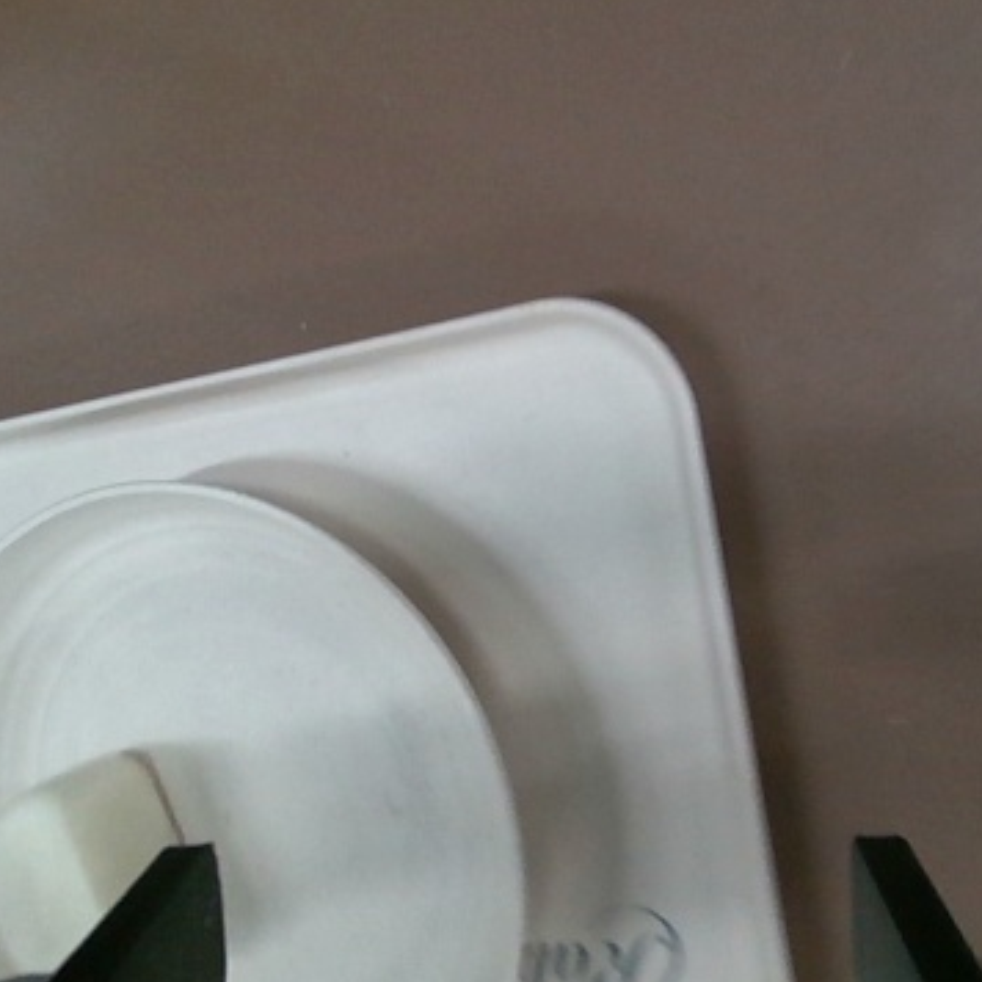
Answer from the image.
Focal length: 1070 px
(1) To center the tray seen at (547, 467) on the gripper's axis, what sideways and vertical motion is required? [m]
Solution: In the gripper's frame, pointing the fingers straight at the tray seen at (547, 467) calls for a shift of 0.004 m to the left and 0.047 m up.
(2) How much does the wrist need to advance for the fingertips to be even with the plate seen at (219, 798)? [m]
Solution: 0.141 m ahead.
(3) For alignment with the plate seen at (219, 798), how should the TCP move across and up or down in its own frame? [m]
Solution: The alignment correction needed for the plate seen at (219, 798) in the gripper's frame is 0.101 m to the left and 0.052 m down.
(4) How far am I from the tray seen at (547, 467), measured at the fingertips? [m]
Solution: About 0.127 m.
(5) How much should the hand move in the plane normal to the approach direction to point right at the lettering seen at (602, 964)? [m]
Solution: You'd move 0.010 m to the right and 0.083 m down.
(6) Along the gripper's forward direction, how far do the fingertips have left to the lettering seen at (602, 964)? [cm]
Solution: Something like 10.6 cm.
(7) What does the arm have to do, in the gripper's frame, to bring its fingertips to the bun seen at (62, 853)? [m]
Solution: In the gripper's own frame, the offset from the fingertips to the bun seen at (62, 853) is 0.150 m to the left, 0.071 m down and 0.145 m forward.
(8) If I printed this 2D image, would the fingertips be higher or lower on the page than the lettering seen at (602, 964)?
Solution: In the 2D image, the fingertips appear higher than the lettering seen at (602, 964).
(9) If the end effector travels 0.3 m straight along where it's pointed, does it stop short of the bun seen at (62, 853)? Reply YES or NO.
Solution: NO
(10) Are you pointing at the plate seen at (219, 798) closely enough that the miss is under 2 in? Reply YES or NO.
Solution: NO
